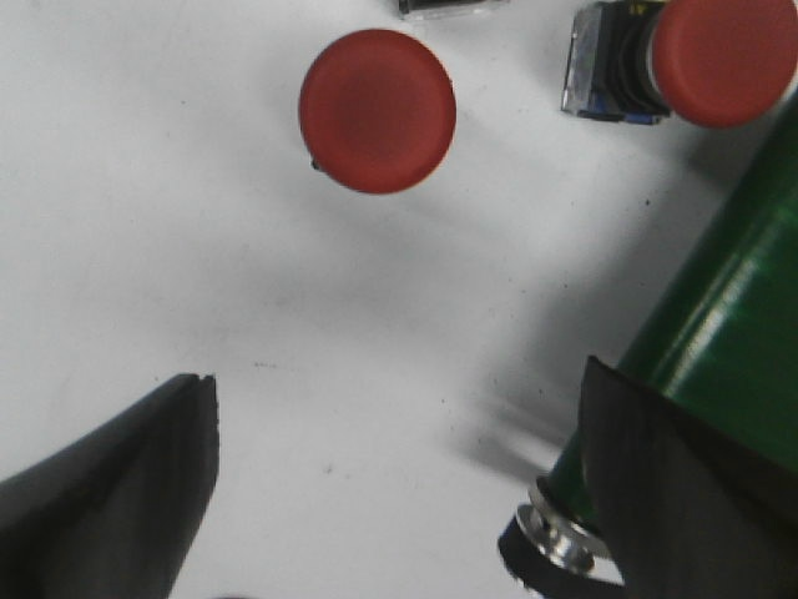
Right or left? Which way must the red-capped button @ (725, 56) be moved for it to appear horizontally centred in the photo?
left
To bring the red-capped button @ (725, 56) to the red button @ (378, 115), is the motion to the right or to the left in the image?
left
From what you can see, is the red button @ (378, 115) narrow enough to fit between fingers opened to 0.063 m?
yes
